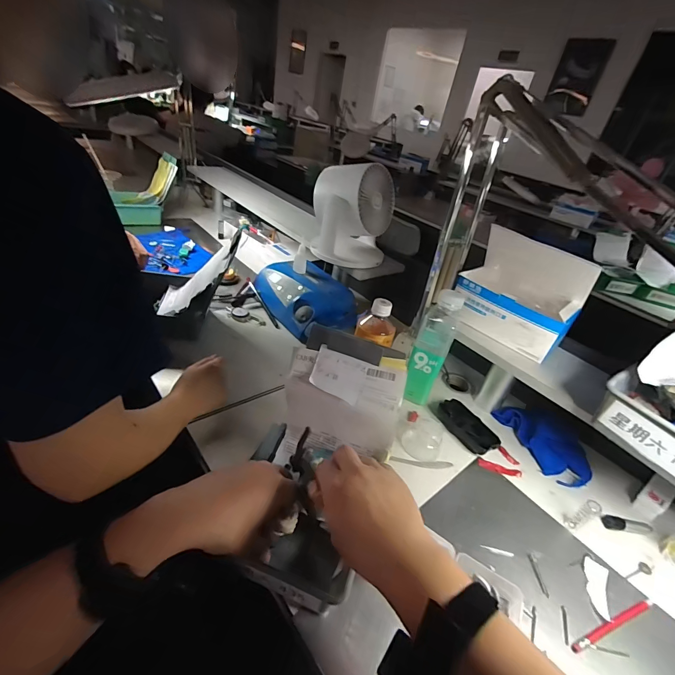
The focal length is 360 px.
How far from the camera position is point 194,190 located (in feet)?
4.982

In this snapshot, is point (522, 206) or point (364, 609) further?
point (522, 206)

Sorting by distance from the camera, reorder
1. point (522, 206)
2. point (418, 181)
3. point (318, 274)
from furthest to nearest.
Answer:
point (418, 181) → point (522, 206) → point (318, 274)

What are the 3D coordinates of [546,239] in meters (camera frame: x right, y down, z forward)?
(1.174, -0.554, 2.001)

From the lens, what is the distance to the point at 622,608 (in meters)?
0.421

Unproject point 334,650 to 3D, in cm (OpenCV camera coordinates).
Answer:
(-0.3, 30.7, 34.9)

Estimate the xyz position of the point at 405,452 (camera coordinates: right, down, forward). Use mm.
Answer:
(110, 187, 579)

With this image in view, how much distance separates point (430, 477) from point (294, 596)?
0.848 feet

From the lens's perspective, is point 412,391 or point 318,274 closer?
point 412,391

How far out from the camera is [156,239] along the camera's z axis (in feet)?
3.471

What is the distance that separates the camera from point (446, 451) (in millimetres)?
584

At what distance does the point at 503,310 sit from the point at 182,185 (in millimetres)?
1462

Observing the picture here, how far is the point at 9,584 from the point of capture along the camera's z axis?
0.272 meters

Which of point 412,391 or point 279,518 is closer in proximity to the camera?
point 279,518

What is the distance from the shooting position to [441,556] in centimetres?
26.9

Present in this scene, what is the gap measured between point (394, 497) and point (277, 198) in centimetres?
121.0

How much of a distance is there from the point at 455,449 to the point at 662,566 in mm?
295

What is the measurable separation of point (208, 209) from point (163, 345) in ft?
3.290

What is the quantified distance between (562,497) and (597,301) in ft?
4.078

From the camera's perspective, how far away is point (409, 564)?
0.257 m

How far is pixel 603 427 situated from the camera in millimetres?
463

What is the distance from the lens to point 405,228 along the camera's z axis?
6.004 feet

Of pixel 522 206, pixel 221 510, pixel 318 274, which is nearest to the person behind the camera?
pixel 221 510
